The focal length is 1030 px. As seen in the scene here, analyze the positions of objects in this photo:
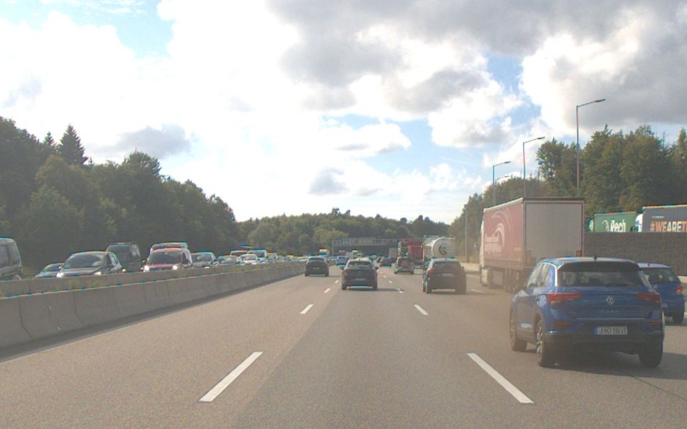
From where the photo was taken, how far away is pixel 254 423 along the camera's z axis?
381 inches

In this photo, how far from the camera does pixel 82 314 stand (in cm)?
2249

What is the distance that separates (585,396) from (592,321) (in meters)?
1.52

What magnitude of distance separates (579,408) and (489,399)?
44.0 inches

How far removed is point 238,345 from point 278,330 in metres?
3.75

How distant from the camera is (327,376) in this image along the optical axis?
44.2ft

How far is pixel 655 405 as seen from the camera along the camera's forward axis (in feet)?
35.1

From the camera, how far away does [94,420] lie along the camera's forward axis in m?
9.81

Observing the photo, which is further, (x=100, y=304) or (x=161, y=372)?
(x=100, y=304)

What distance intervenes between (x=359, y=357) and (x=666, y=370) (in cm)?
475

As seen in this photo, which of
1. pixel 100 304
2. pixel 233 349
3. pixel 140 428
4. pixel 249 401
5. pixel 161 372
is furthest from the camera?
pixel 100 304

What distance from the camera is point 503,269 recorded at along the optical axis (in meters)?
51.1

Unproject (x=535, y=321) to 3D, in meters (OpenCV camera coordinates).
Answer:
(2.96, 1.57, 15.71)

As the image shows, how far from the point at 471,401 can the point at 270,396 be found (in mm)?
2230

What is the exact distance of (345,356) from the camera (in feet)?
53.1

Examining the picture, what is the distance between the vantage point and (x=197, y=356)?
641 inches

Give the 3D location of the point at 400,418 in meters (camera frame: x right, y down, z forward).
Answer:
(0.55, 1.87, 9.84)

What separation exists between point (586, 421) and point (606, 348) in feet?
11.6

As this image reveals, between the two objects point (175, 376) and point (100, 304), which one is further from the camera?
point (100, 304)

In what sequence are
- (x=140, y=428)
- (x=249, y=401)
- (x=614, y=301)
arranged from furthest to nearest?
(x=614, y=301) → (x=249, y=401) → (x=140, y=428)

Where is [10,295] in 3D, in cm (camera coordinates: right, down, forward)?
(-693, 161, 2180)

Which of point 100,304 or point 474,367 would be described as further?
point 100,304

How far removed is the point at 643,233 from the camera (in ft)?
217
